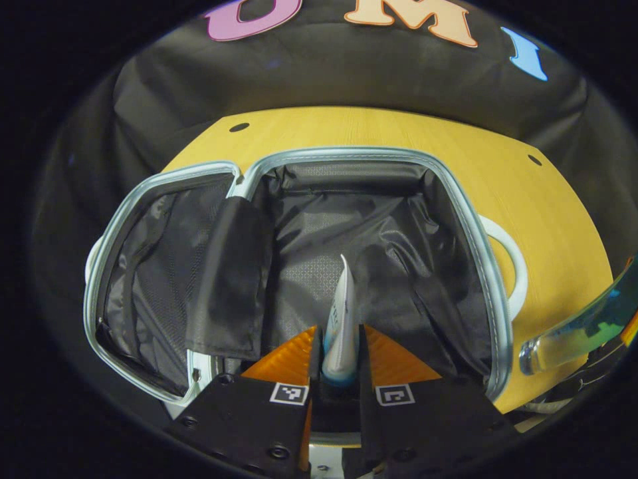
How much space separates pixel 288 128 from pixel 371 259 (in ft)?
1.23

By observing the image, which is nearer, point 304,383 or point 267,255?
point 304,383

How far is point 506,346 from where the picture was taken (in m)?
0.09

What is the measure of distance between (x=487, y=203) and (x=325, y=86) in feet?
1.58

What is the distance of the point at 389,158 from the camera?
0.22 metres

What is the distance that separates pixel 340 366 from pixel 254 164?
0.754 feet

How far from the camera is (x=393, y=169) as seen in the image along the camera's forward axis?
0.22 m

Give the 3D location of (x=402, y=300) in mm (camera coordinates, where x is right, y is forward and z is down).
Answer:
(78, 184, 66)

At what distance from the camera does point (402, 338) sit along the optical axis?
16.1 cm

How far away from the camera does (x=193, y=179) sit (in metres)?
0.25

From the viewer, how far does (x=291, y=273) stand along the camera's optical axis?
0.21m

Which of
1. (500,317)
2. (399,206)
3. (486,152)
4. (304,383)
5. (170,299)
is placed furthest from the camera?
(486,152)

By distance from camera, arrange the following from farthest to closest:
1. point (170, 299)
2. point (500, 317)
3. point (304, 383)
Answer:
point (170, 299) > point (500, 317) > point (304, 383)

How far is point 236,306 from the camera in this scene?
6.18 inches

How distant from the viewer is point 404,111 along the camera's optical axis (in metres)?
0.45

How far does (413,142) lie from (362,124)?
12.6 cm

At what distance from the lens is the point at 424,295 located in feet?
0.59

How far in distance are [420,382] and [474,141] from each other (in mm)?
574

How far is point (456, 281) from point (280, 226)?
197mm

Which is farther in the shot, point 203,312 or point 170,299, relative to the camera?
point 170,299

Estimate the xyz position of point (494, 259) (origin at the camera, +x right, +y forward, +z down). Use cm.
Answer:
(14.4, 13.2, 1.8)

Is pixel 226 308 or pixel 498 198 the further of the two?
pixel 498 198

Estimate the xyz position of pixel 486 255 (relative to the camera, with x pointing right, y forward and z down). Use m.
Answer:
(0.138, 0.137, 0.015)
